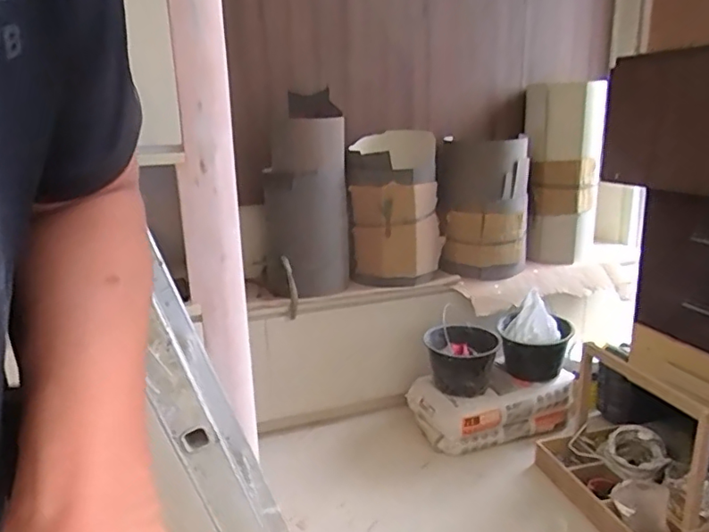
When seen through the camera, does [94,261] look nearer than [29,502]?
No

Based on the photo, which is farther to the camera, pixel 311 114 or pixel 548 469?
pixel 311 114

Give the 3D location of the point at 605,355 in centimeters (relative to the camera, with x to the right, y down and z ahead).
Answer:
(74.5, 26.6, 164.7)

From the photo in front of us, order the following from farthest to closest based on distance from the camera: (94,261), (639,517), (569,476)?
(569,476) → (639,517) → (94,261)

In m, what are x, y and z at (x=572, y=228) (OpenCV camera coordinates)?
(0.829, -0.144, 2.110)

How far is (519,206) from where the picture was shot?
1.907 m

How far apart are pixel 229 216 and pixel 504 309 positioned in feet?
3.842

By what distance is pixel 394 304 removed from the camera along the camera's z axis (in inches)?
78.46

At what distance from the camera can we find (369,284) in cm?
196.0

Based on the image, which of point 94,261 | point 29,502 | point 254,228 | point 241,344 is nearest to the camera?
point 29,502

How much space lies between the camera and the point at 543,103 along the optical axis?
6.629 feet

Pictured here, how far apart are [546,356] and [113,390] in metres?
1.770

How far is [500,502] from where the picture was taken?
1.651m

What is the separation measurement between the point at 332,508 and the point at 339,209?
37.52 inches

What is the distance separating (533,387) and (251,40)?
5.086ft

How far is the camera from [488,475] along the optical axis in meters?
1.740

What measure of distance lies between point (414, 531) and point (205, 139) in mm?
1173

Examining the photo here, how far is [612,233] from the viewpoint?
87.60 inches

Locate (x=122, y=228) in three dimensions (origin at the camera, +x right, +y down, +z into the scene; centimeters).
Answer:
(-14.3, -2.3, 34.2)

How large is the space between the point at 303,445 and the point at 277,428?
0.324 feet

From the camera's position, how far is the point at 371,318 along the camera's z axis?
1963mm

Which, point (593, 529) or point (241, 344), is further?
point (593, 529)

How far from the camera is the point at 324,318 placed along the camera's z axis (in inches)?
74.66
